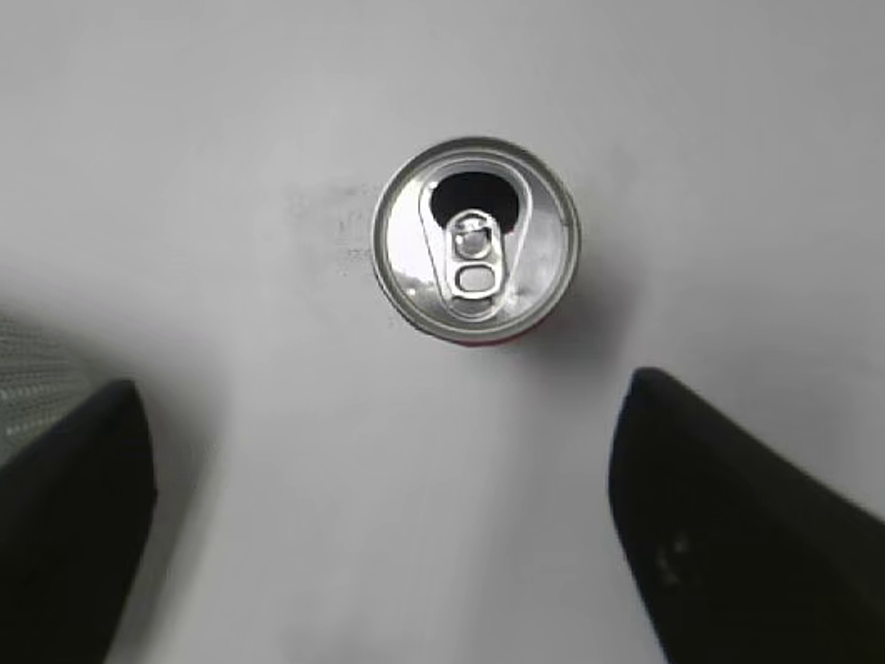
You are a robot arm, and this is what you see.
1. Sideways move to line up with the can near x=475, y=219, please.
Right: 2.6 centimeters
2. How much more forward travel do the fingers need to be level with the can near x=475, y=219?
Approximately 10.2 centimeters
